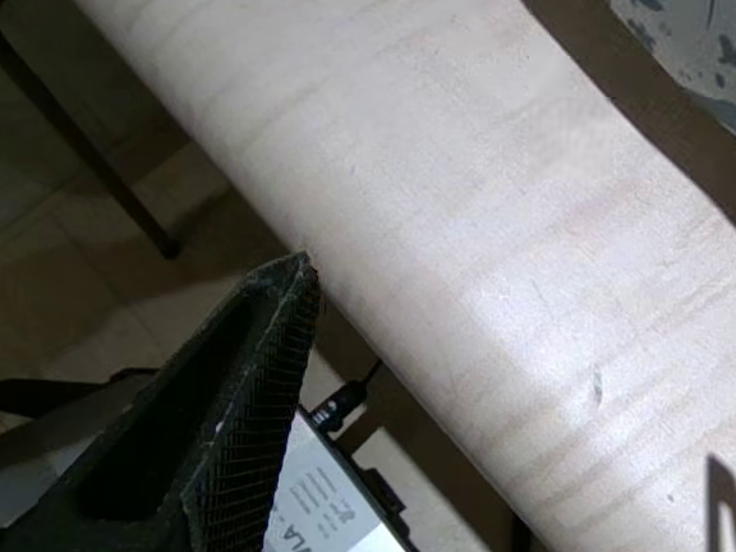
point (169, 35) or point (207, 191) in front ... point (169, 35)
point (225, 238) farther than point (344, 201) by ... 36 in
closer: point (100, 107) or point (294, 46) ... point (294, 46)
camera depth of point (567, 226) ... 11 in
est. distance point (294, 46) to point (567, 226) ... 5 in
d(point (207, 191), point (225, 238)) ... 3 in
